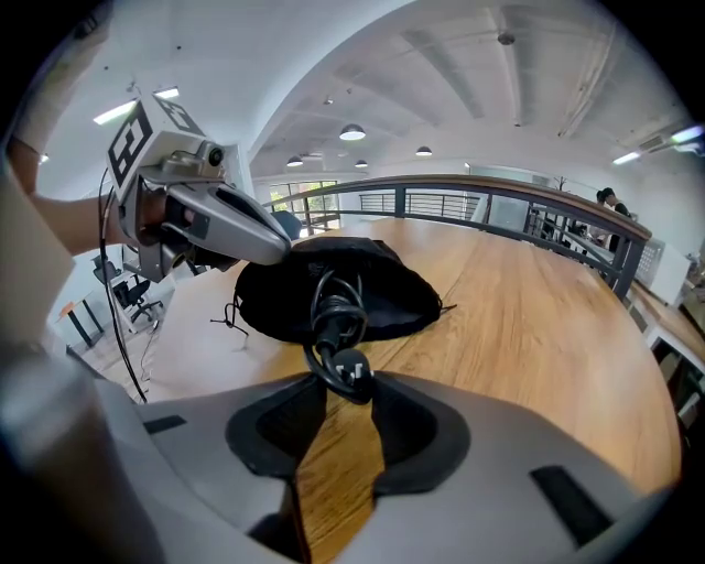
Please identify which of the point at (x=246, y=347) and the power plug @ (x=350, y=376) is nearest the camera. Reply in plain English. When the point at (x=246, y=347) and the power plug @ (x=350, y=376) are compared by distance to the camera, the closer is the power plug @ (x=350, y=376).
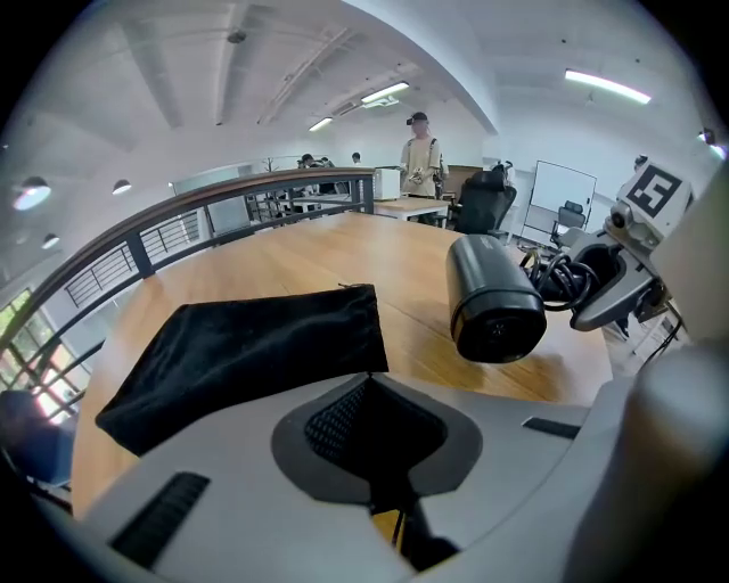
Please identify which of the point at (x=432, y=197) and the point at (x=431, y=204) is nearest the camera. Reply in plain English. When the point at (x=432, y=197) and the point at (x=431, y=204) are compared by distance to the camera, the closer is the point at (x=431, y=204).
